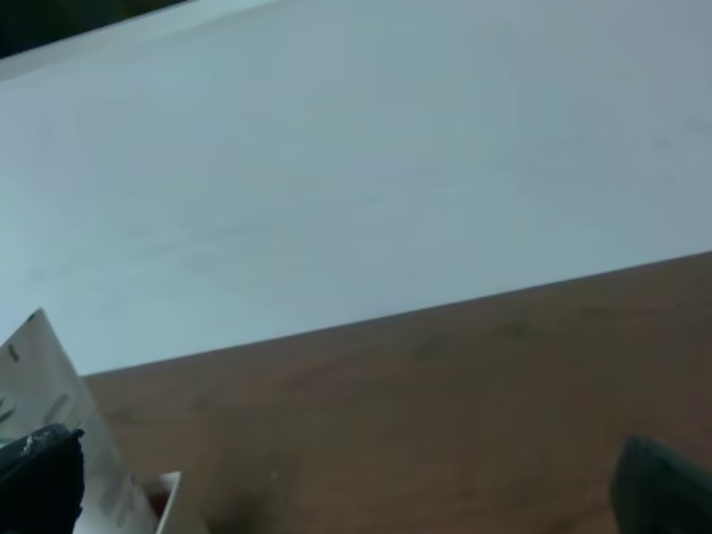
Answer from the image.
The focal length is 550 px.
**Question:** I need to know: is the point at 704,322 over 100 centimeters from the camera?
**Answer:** Nope

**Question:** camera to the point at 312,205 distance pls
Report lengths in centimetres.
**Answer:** 58.3 centimeters, roughly.

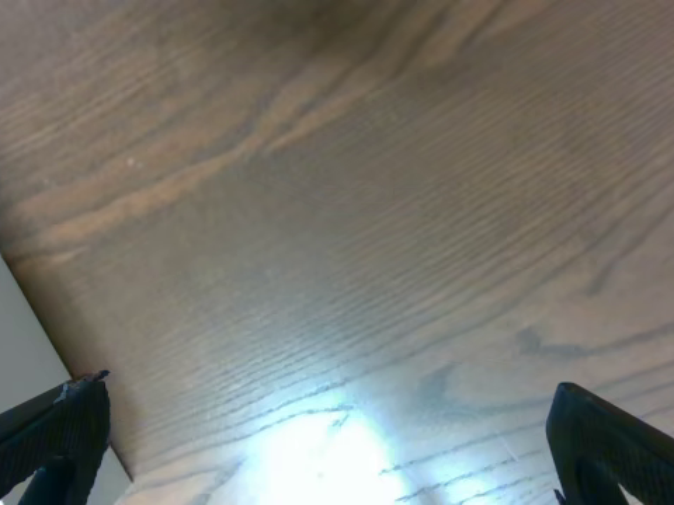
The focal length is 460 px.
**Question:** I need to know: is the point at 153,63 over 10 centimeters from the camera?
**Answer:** Yep

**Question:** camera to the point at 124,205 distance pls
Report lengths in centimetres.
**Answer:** 30.7 centimeters, roughly.

